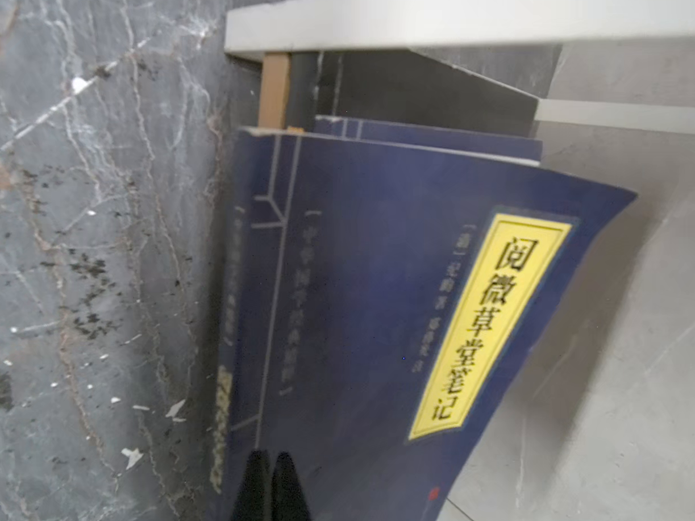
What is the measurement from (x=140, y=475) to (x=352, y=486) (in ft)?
0.307

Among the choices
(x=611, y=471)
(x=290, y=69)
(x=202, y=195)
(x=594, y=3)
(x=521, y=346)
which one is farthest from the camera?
(x=611, y=471)

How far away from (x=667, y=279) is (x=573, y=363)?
97 mm

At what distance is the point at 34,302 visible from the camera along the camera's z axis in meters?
0.106

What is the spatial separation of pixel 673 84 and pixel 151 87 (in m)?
0.383

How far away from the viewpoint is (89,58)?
0.099m

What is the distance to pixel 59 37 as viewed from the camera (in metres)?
0.092

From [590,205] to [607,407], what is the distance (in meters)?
0.308

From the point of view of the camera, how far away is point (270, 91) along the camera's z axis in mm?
116

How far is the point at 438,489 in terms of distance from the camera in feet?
0.668

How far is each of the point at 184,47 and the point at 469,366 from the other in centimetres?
15.6

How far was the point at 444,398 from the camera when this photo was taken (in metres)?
0.170

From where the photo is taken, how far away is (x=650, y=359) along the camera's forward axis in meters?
0.369

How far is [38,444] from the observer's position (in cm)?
12.0

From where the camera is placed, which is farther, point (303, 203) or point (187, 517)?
point (187, 517)

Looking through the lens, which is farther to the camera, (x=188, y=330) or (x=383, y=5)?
(x=188, y=330)

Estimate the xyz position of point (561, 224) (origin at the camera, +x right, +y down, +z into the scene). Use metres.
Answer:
(0.071, -0.012, 0.148)

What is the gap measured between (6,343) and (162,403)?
68mm

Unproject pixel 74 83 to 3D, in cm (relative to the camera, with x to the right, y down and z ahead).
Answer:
(-7.9, -4.9, 9.7)

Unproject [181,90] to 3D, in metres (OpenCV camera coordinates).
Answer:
(-0.057, -0.055, 0.122)

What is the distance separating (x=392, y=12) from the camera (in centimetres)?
8.4

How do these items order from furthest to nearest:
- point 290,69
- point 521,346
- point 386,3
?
1. point 521,346
2. point 290,69
3. point 386,3

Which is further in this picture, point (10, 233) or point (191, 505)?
point (191, 505)
